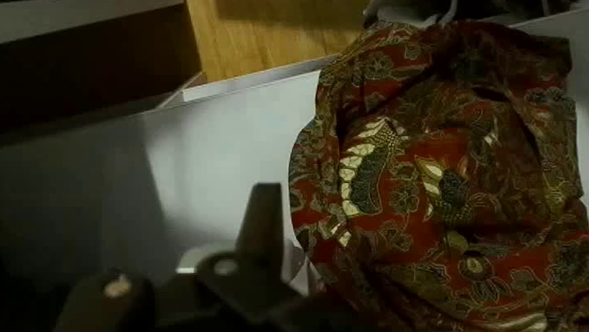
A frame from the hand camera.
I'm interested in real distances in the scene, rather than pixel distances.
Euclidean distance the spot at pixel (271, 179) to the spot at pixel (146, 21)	50 cm.
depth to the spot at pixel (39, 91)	123 cm.
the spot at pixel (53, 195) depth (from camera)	91 cm.
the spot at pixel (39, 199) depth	91 cm.
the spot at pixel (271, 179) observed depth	88 cm.
